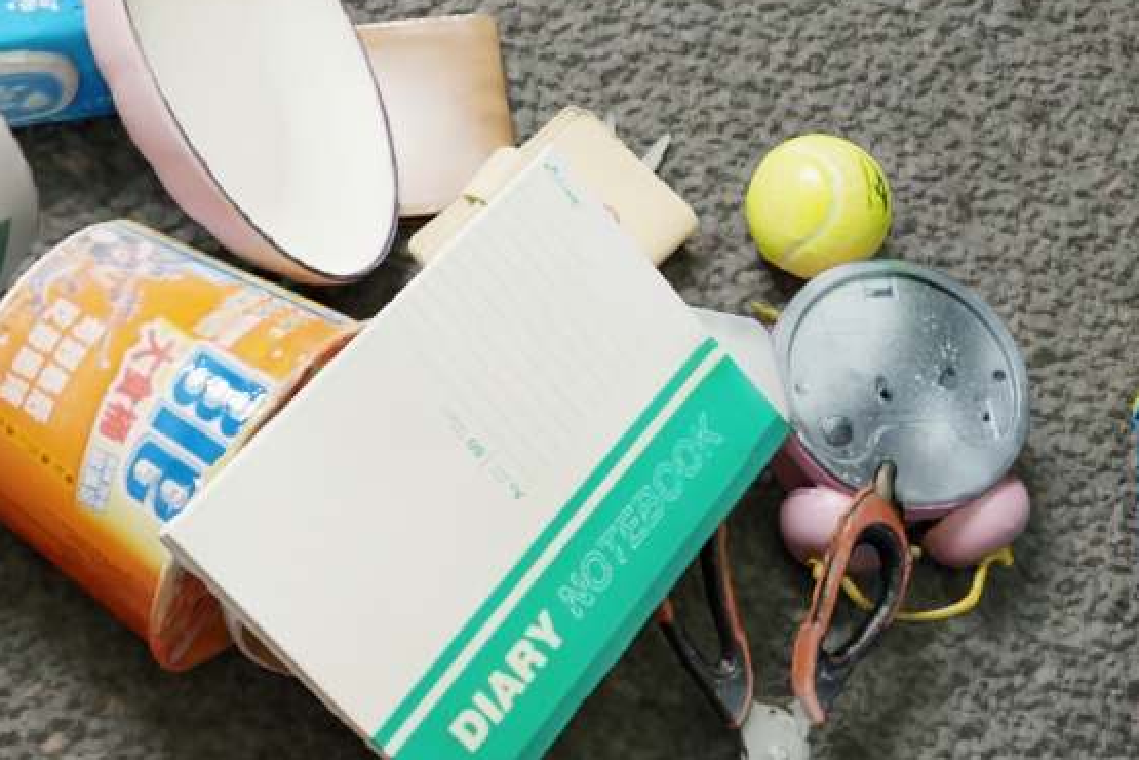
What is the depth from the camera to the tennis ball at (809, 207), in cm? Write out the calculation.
Edges: (744, 206), (892, 206)
Physical size across the line of sight ≈ 6.7 cm
Size in pixels = 892 − 744 = 148 px
Focal length ≈ 1880 px
Depth = focal length × physical size ÷ size in pixels = 1880 × 6.7 ÷ 148 = 85.1 cm
